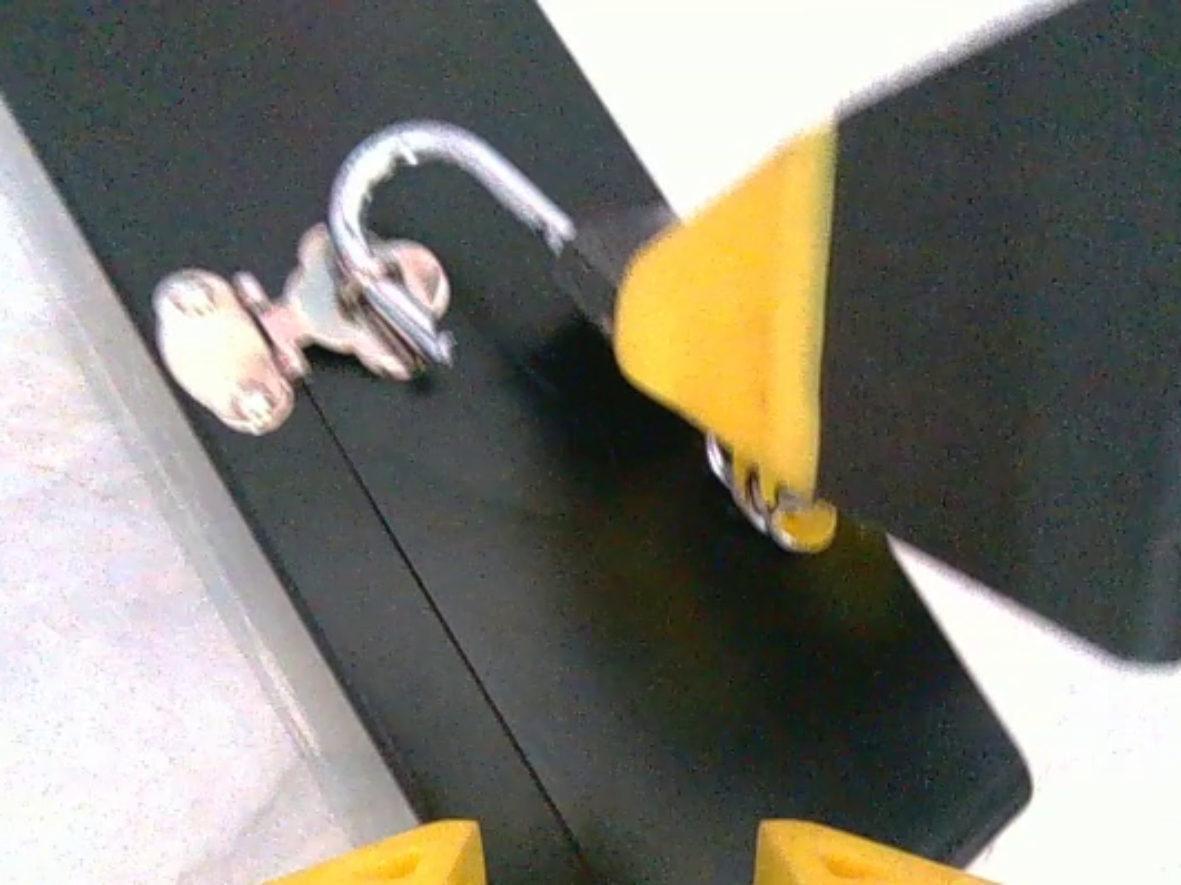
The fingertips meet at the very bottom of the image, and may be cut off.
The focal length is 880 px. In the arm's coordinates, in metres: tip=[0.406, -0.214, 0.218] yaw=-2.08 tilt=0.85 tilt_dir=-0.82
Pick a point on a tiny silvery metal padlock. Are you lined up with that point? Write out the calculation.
Tiny silvery metal padlock: pixel (368, 299)
Spot straight below the gripper: (577, 864)
Error right in the image: about -0.032 m
Error up in the image: about 0.073 m
Image right, in the arm's axes = (cos(yaw), sin(yaw)) = (cos(-2.08), sin(-2.08)) = (-0.487, -0.873)
Image up, in the arm's axes = (-sin(yaw), cos(yaw)) = (0.873, -0.487)
Move = error right * image right + error up * image up = -0.032 * (-0.487, -0.873) + 0.073 * (0.873, -0.487) = (0.079, -0.008) m
Goal = tip + move = (0.406, -0.214) + (0.079, -0.008) = (0.485, -0.222) m
Distance to move = sqrt(0.079^2 + (-0.008)^2) = 0.079 m
Lined up (within 0.02 m)? 0.079 >= 0.02, so no
